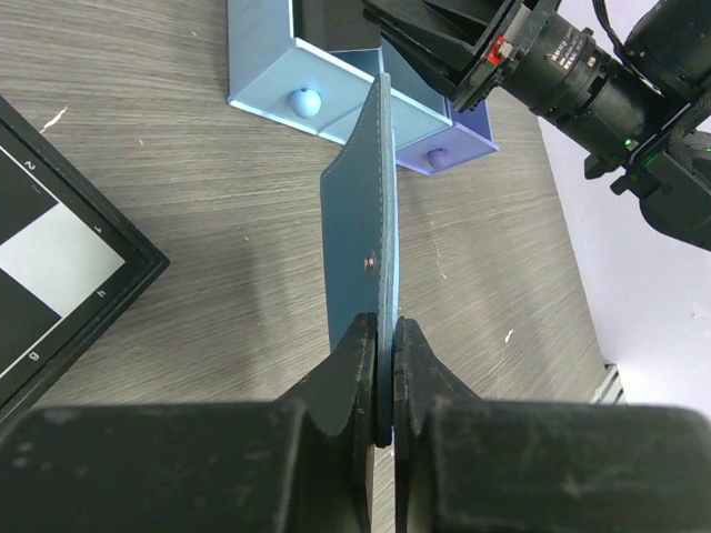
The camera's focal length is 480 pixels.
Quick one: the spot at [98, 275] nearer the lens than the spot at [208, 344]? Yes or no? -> Yes.
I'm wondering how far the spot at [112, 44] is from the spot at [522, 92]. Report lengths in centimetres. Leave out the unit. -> 24.5
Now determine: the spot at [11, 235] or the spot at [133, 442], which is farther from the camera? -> spot at [11, 235]
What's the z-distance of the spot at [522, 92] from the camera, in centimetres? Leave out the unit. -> 31.0
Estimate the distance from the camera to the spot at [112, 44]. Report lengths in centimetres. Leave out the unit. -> 26.7
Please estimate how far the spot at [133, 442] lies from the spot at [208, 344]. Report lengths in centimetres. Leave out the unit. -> 24.7
